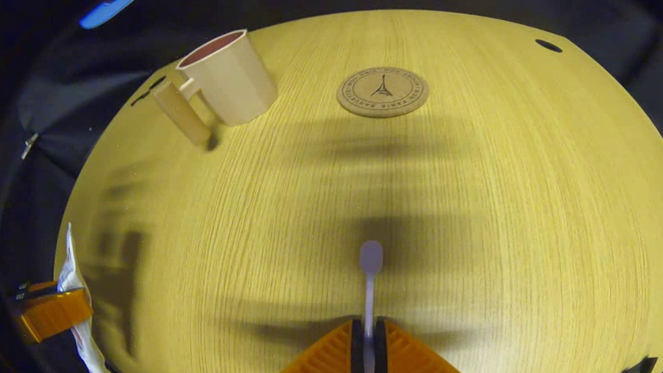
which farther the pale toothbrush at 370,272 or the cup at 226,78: The cup
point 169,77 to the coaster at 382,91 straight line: 47.5 centimeters
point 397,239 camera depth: 16.3 centimeters
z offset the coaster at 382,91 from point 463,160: 5.8 centimeters
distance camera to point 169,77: 41.9 centimeters
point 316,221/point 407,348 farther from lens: Point 316,221
